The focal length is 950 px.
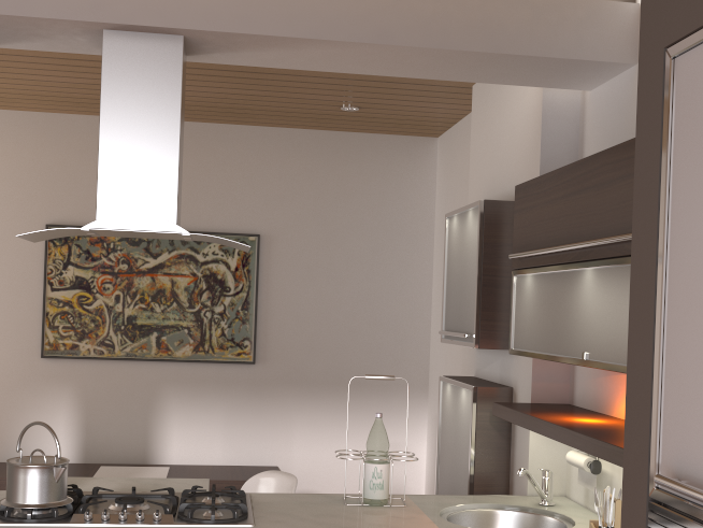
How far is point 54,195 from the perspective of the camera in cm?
576

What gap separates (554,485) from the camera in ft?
11.8

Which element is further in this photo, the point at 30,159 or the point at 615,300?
the point at 30,159

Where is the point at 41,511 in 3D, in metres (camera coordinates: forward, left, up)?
(2.91, 0.96, -0.76)

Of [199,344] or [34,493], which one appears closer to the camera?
[34,493]

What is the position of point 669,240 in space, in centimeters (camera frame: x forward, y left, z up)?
(160, -53, 4)

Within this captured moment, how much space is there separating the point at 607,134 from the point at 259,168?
116 inches

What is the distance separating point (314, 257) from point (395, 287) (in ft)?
1.78

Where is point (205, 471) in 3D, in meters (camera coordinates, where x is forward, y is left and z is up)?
(5.55, 0.86, -1.22)

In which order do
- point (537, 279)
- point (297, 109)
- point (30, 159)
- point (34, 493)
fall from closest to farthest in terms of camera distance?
1. point (34, 493)
2. point (537, 279)
3. point (297, 109)
4. point (30, 159)

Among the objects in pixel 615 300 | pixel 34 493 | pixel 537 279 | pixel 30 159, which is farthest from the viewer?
pixel 30 159

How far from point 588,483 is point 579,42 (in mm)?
1486

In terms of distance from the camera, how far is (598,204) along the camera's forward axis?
263 cm

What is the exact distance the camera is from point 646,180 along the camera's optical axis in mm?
1679

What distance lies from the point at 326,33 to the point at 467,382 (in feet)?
5.46

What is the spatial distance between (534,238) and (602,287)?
1.93 feet

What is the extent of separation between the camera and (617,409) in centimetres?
317

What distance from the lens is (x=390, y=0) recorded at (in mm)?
3072

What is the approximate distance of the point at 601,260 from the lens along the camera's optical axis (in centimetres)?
258

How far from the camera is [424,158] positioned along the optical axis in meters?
6.08

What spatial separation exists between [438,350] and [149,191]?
10.2 ft

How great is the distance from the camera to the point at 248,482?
4.31 meters

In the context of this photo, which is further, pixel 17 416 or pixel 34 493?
pixel 17 416
